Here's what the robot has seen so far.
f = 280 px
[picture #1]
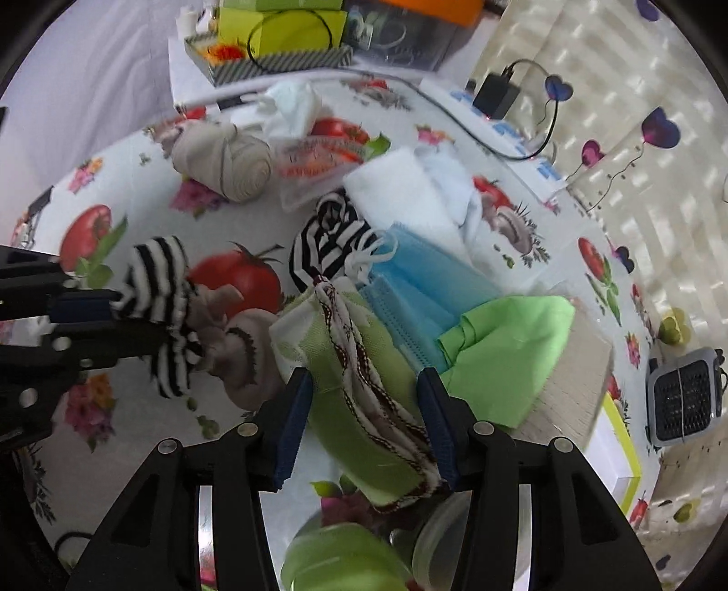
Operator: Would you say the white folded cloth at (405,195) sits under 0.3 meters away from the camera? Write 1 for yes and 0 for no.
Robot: 1
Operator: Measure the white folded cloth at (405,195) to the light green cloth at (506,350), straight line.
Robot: ~0.102 meters
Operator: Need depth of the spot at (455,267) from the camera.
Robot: ~0.145 meters
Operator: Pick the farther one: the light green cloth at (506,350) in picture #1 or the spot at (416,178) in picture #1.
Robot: The spot at (416,178) in picture #1
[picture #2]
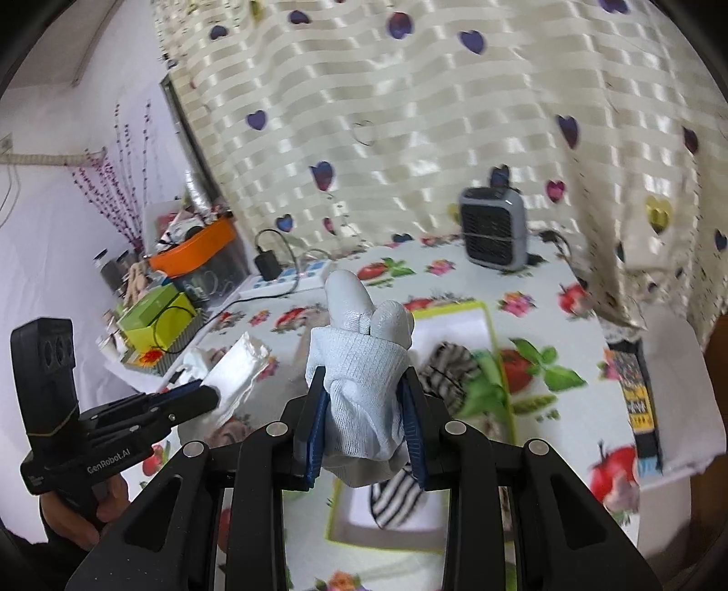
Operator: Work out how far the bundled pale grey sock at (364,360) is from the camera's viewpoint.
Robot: ~0.096 meters
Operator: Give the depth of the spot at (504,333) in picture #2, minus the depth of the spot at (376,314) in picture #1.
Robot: 0.197 meters
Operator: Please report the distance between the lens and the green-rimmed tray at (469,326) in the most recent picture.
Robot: ~0.349 meters
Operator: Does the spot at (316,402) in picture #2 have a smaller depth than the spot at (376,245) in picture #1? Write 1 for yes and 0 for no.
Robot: 1
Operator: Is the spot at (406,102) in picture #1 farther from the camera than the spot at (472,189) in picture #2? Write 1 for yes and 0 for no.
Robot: 0
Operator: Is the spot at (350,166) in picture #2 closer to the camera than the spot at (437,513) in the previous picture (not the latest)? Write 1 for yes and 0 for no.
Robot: 0
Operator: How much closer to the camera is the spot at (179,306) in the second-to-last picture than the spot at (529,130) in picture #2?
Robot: 0.278 meters
